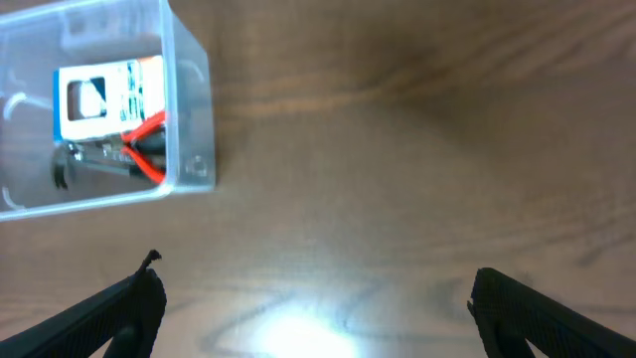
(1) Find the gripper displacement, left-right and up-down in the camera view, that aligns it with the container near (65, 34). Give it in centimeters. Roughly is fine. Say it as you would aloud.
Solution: left twenty-five centimetres, up seven centimetres
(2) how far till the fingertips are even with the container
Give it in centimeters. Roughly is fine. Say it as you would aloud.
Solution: twenty-seven centimetres
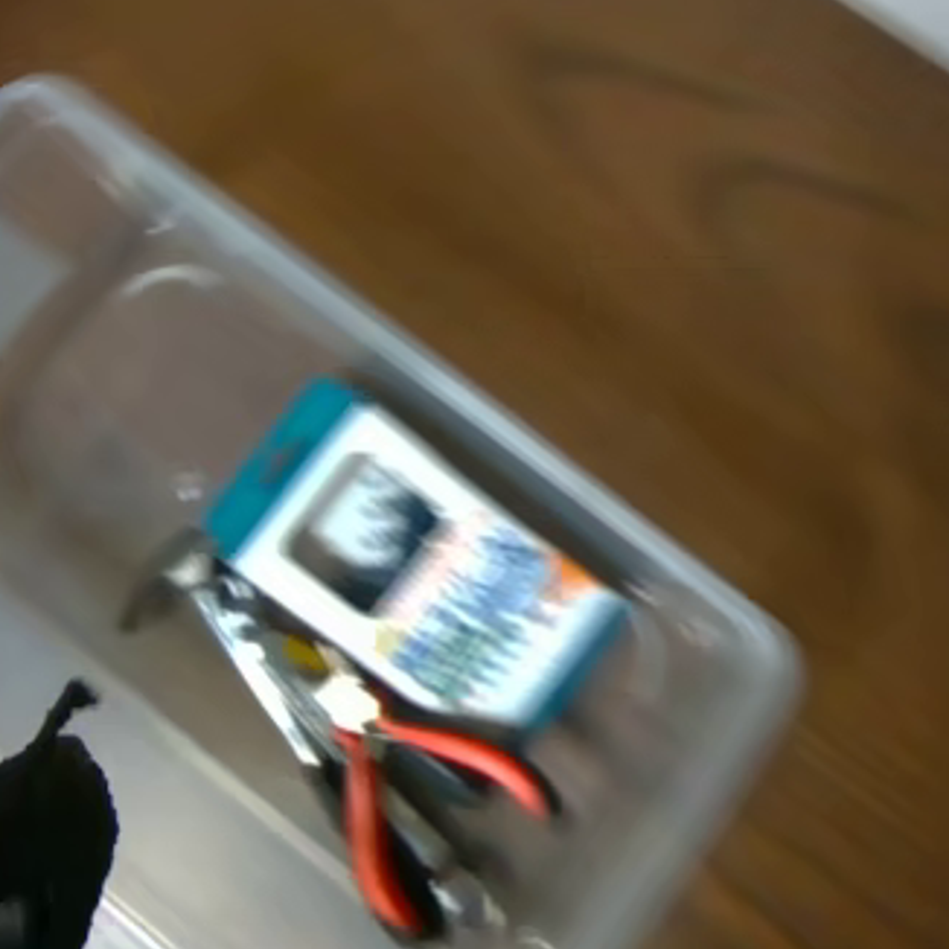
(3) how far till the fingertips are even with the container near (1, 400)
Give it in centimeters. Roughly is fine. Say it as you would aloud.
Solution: thirty centimetres
